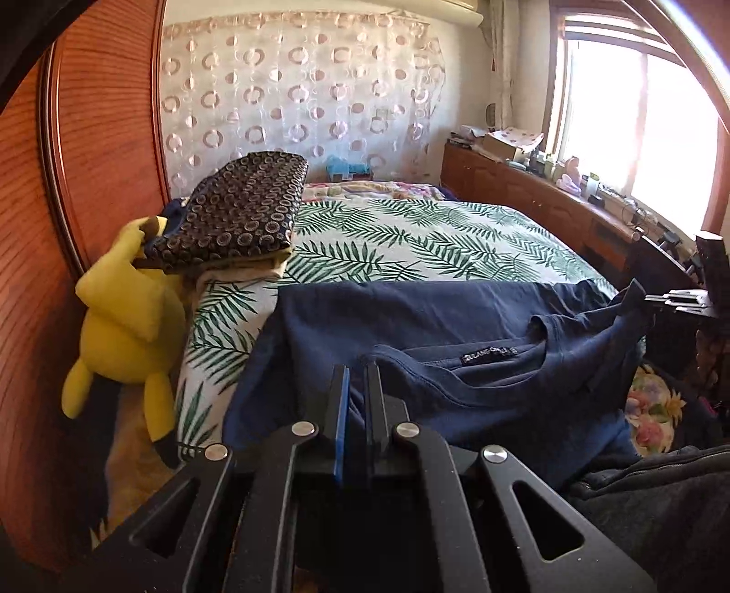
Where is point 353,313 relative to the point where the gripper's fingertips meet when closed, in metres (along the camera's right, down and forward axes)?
(-0.004, -0.030, 0.107)

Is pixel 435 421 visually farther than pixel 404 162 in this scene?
No

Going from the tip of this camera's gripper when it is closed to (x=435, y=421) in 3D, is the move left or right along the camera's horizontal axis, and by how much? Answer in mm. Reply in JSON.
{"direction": "right", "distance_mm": 43}

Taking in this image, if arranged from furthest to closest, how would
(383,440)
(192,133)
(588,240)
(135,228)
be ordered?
(192,133) > (588,240) > (135,228) > (383,440)

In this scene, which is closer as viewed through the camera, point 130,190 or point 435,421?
point 435,421

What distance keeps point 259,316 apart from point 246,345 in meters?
0.036

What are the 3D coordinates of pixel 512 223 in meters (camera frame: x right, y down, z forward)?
(0.320, -0.175, 0.513)

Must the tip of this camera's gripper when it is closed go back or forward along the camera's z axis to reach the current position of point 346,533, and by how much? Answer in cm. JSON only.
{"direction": "back", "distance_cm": 3.0}

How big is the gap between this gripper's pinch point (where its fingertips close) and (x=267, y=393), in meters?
0.088

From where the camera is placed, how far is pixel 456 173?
78.54 inches

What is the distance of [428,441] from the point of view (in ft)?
0.218

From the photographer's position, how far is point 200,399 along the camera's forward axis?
186 millimetres

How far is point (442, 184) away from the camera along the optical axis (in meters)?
2.192

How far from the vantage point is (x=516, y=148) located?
4.822 ft

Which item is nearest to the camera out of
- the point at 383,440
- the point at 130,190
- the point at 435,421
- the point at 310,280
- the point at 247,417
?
the point at 383,440

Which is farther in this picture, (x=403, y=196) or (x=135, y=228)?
(x=403, y=196)

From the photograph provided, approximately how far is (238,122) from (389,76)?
1147mm

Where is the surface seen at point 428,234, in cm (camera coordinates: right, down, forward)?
(10.7, -11.3, 42.1)

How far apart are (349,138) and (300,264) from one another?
6.316ft

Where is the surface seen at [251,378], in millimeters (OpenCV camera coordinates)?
(-77, 51, 189)

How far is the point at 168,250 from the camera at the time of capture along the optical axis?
0.852ft

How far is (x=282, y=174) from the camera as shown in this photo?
0.389m

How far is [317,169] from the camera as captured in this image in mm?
1928

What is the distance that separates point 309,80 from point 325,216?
70.40 inches

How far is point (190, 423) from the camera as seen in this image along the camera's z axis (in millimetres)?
171

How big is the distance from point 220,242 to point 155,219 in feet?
1.136

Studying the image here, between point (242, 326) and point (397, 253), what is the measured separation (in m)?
0.217
